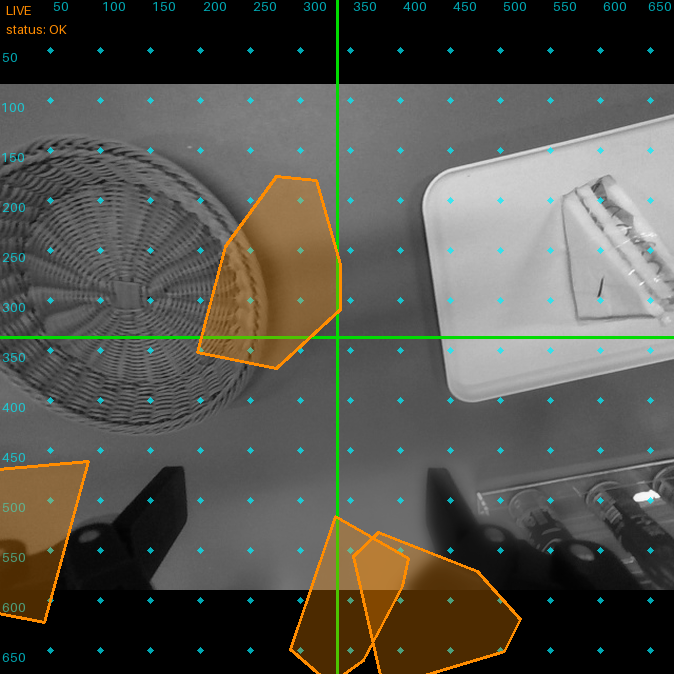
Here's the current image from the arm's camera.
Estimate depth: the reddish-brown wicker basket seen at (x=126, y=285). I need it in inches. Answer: 16.4
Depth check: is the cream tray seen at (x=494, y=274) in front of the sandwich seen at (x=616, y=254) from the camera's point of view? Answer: No.
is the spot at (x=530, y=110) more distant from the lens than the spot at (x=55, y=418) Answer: No.
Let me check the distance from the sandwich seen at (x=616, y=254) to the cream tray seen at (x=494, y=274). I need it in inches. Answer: 4.4
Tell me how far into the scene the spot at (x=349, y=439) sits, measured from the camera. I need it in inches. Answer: 20.4
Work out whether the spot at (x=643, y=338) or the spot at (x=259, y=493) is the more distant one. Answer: spot at (x=259, y=493)
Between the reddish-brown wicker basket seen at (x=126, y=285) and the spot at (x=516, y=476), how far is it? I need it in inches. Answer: 21.0
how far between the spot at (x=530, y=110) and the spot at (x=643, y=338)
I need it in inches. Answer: 11.5
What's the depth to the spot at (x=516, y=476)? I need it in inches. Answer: 21.7
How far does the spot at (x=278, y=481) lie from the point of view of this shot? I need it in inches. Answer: 21.3
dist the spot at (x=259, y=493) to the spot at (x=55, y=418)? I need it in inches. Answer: 10.6
